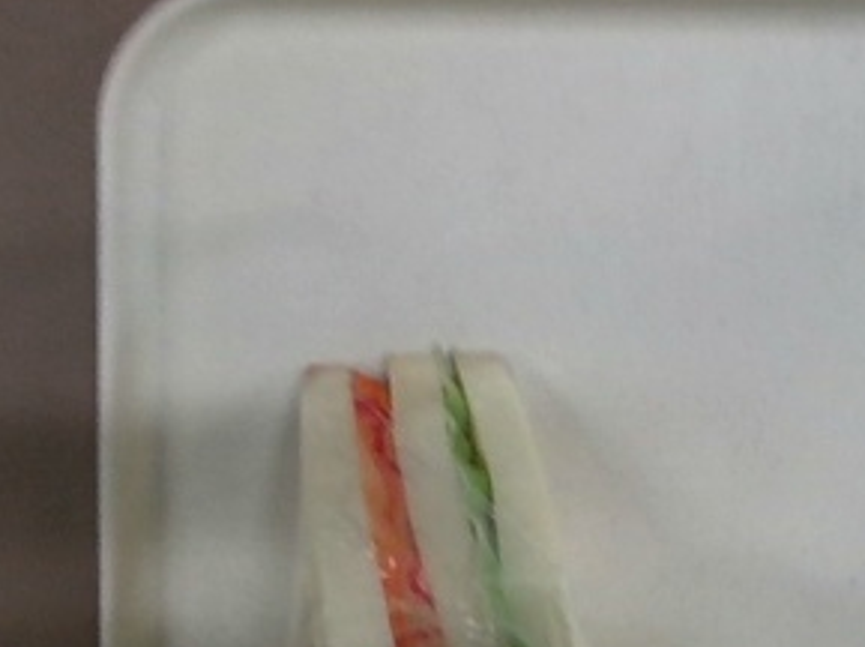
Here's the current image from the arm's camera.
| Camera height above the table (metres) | 0.270 |
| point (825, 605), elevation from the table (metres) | 0.000 |
